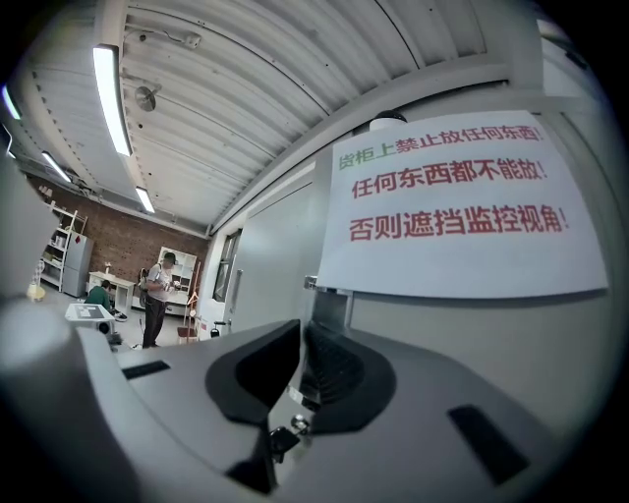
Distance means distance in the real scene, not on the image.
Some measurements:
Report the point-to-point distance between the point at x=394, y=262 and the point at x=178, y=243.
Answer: 4.91 m
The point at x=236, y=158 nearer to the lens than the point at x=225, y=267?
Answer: yes
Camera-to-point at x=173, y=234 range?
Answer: 3.23 m
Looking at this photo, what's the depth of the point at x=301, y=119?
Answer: 0.99 m
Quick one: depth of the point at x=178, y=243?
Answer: 3.32 m
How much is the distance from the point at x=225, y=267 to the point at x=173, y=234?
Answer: 1.99 m
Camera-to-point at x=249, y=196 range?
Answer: 1.88 m
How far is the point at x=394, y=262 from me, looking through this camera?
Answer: 0.10 m
